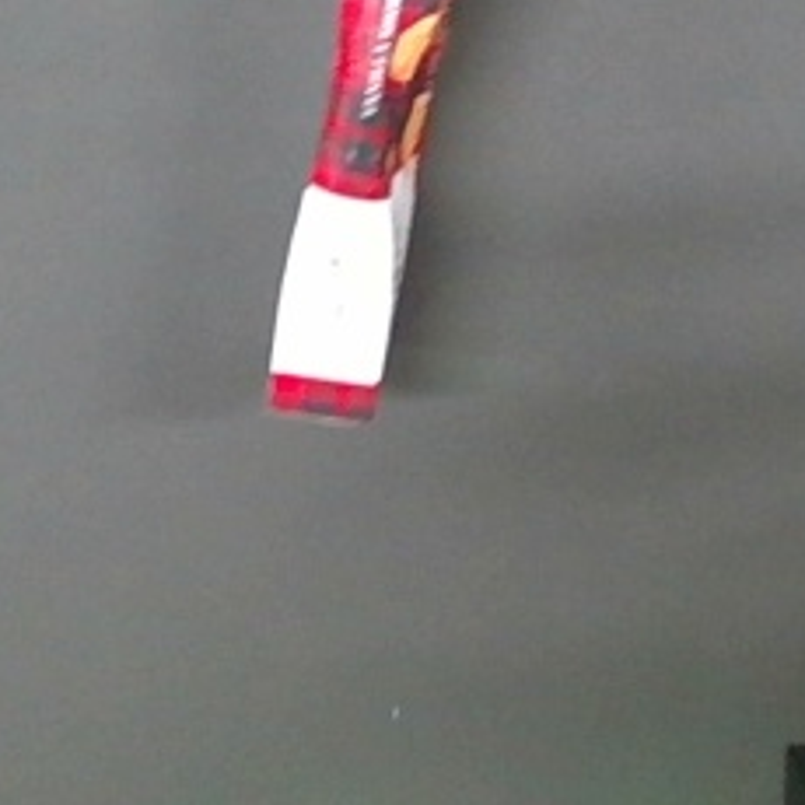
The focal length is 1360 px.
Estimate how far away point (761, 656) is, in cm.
68.2
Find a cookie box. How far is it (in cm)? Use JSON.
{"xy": [372, 134], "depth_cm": 48.8}
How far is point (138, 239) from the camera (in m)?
0.604
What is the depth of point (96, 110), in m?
0.586
